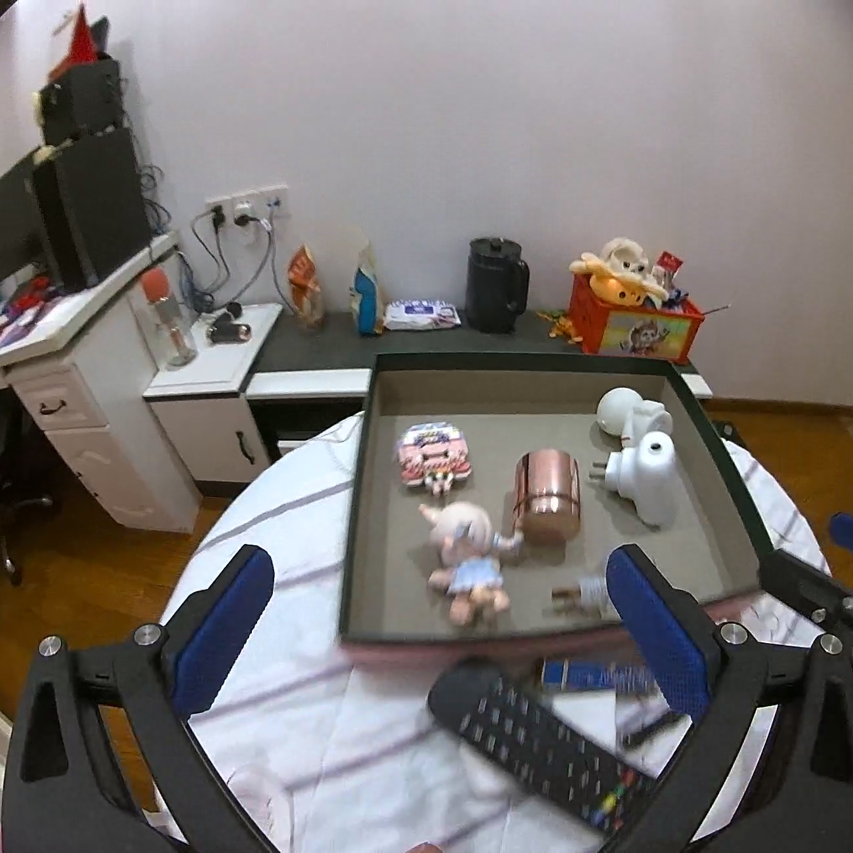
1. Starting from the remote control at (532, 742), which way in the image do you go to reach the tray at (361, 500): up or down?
up
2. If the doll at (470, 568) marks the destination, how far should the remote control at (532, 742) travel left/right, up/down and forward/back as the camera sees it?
left 2.8 cm; up 7.5 cm; forward 7.5 cm
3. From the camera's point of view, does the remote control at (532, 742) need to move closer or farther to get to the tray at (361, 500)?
farther
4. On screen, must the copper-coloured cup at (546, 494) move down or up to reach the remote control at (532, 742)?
down
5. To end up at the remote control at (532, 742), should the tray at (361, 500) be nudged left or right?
right
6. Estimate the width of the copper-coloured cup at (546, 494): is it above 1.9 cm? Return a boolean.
true
